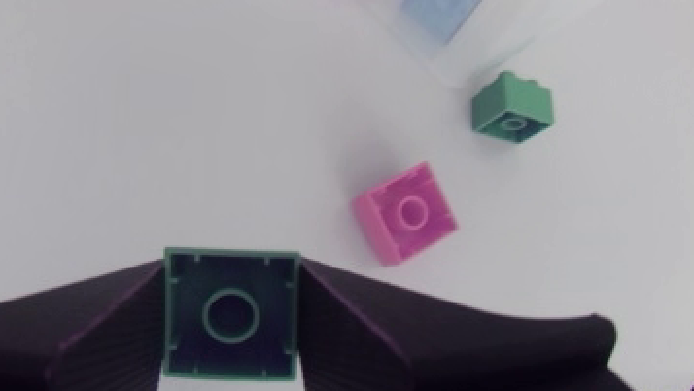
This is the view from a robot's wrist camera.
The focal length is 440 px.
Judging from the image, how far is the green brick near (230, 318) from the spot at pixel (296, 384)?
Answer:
It's about 8.8 centimetres.
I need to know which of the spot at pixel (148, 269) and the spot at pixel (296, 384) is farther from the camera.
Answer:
It's the spot at pixel (296, 384).
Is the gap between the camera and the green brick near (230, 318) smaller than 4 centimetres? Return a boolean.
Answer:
False
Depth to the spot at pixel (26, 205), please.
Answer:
The spot at pixel (26, 205) sits about 14.9 centimetres away.
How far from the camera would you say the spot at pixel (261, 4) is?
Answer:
Its depth is about 20.1 centimetres.
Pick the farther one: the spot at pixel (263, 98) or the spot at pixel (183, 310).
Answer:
The spot at pixel (263, 98) is further away.
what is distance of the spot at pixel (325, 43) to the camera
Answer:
Somewhere near 20.6 centimetres.
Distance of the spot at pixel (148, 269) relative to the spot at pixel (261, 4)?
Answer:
Estimated: 16.1 centimetres.
